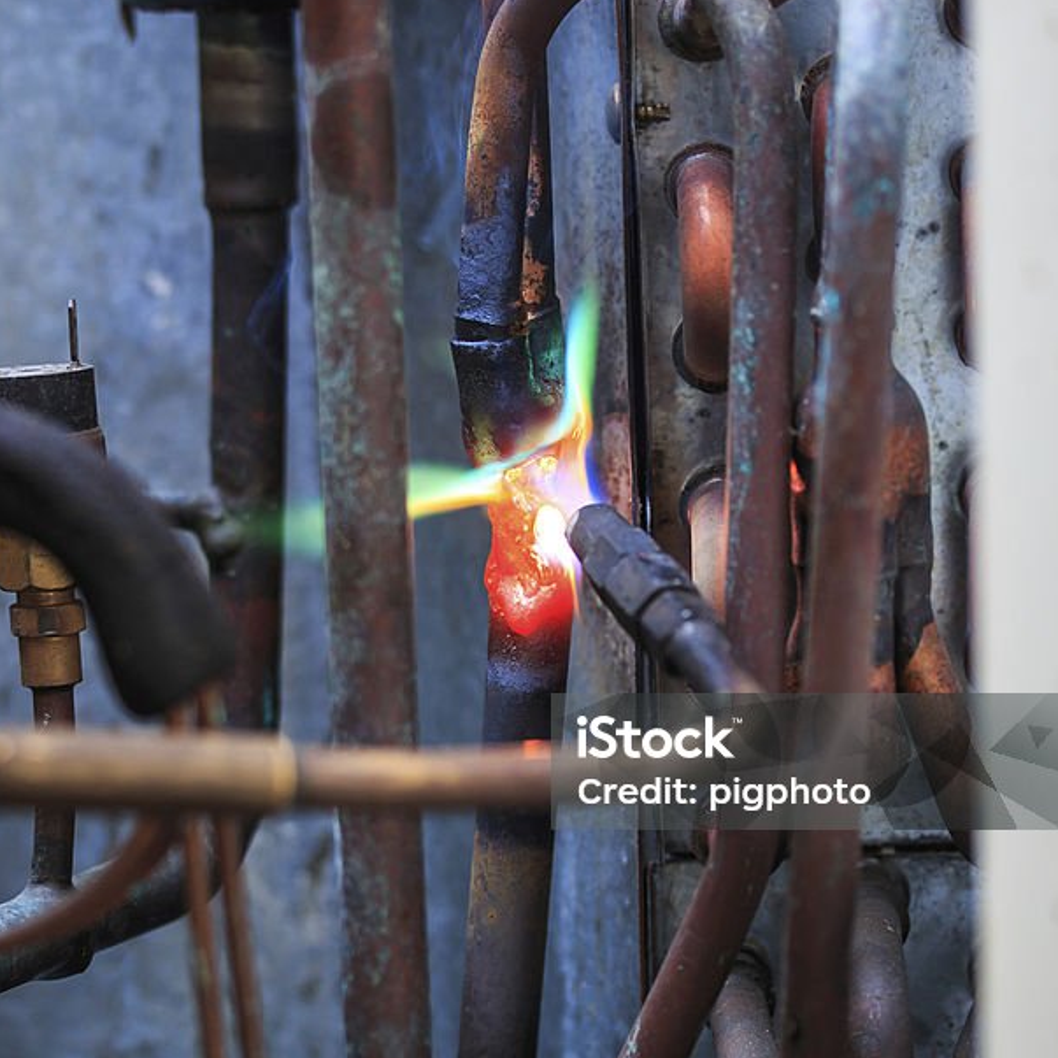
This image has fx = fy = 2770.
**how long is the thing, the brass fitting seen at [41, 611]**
0.029 m

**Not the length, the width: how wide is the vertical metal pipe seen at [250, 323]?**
0.014 m

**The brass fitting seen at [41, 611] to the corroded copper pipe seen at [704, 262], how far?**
0.135 m

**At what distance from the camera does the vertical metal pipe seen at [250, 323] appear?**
0.536 m

